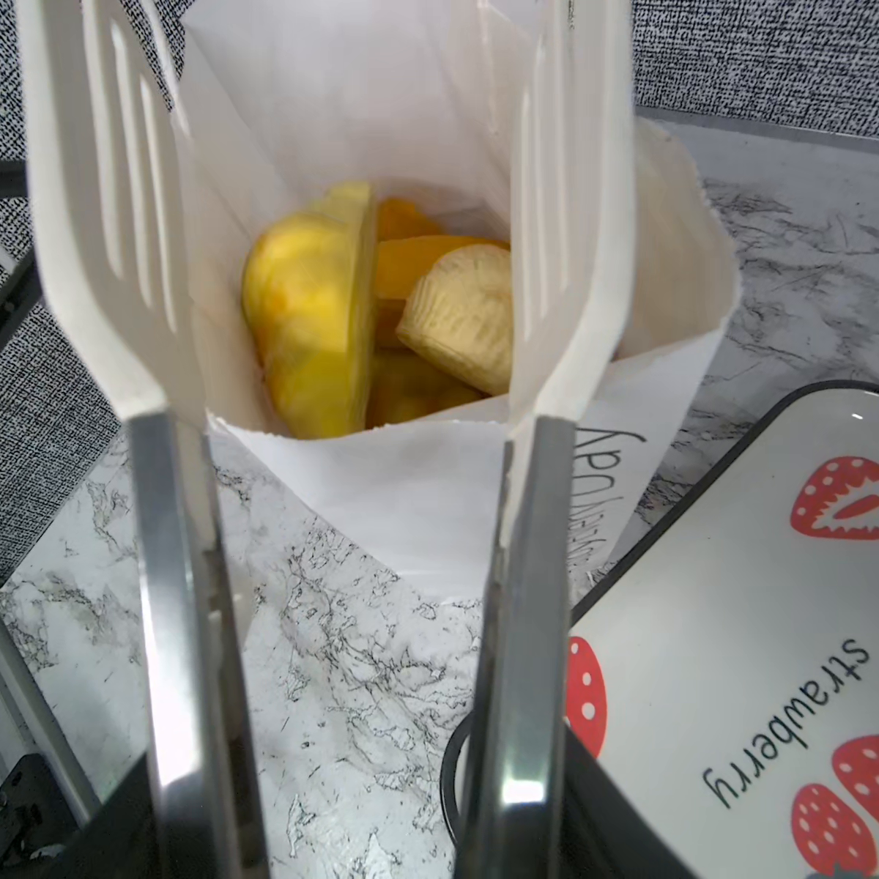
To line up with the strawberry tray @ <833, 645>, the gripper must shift right.
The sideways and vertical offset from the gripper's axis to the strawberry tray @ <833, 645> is 24.2 centimetres right and 12.9 centimetres down.
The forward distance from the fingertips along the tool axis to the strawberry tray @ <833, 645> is 12.8 centimetres.
